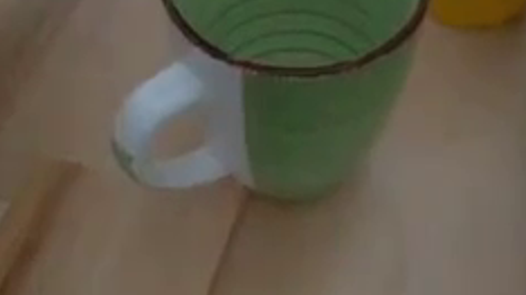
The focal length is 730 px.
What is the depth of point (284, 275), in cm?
29.9
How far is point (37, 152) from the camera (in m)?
0.315
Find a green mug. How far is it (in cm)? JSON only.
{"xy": [288, 30], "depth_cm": 28.5}
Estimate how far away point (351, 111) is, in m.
0.237
